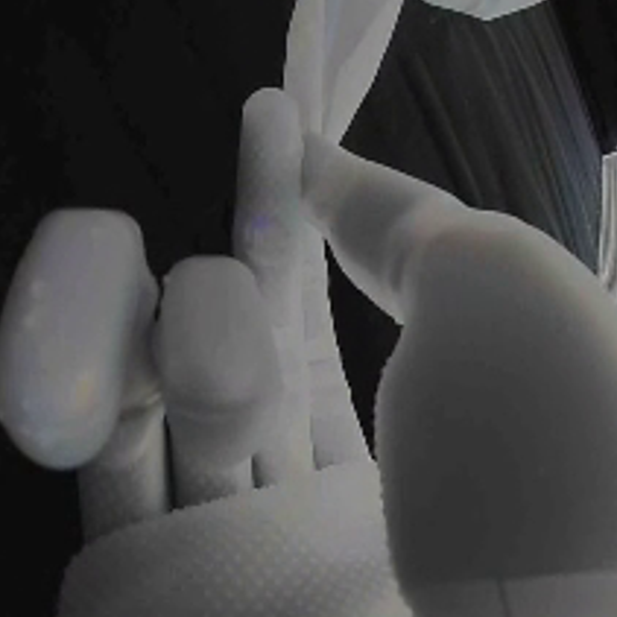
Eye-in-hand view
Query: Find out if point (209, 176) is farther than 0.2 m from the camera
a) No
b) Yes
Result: b)
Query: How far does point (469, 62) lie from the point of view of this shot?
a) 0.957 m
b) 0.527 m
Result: a)
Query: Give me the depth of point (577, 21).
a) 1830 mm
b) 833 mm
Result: a)
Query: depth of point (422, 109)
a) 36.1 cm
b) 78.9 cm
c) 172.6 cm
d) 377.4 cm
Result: b)
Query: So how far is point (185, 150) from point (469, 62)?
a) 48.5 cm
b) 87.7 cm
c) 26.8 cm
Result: b)
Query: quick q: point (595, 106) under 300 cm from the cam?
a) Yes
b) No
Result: a)
